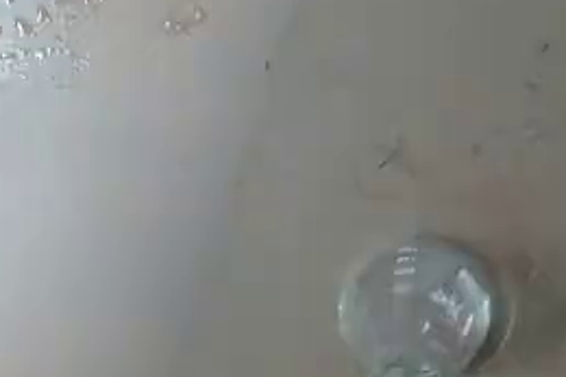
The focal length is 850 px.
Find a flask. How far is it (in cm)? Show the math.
Pixel: (423, 314)
Endpoints: (362, 368), (498, 273)
Apparent span = sqrt((498 - 362)**2 + (368 - 273)**2) = 166 px
Real span ~ 9.6 cm
Distance = focal length * real span / apparent span = 850 * 9.6 / 166 = 49.2 cm
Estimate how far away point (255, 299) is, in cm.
50.7
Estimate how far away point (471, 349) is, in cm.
48.1
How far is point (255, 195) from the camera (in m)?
0.49
